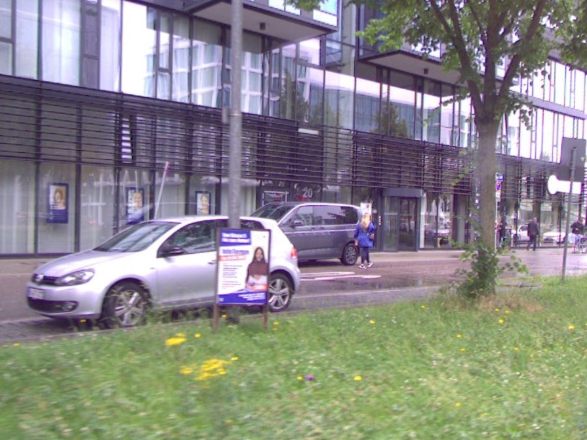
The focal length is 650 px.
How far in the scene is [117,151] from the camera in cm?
2057

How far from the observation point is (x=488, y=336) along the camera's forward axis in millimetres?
7206

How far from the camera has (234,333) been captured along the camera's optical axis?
23.8 feet

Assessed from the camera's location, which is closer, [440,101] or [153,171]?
[440,101]

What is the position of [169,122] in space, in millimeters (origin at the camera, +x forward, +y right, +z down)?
(22105, -4253, -3192)

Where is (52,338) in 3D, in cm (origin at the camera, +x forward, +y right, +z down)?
(667, -253, 119)

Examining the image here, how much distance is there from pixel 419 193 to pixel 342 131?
206 inches

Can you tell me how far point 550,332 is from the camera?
8088mm

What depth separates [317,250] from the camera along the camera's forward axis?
19481 millimetres

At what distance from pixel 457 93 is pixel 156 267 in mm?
5668

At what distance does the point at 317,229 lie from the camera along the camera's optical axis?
63.8 feet

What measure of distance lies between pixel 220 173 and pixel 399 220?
9.86 meters

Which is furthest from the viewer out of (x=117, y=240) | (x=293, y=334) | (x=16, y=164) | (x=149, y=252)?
(x=16, y=164)

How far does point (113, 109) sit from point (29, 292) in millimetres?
13159

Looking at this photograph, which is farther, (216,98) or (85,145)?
(216,98)

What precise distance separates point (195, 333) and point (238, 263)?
3.38 feet

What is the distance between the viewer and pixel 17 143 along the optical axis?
18.6 metres

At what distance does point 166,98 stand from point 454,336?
634 inches

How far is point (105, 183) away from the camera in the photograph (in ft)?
67.6

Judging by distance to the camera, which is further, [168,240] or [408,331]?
[168,240]

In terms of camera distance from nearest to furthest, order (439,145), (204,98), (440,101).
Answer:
(440,101) < (204,98) < (439,145)

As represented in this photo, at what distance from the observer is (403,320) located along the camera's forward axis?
28.5 feet

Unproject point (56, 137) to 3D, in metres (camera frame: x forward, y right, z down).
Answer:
(19.47, -7.21, -2.41)
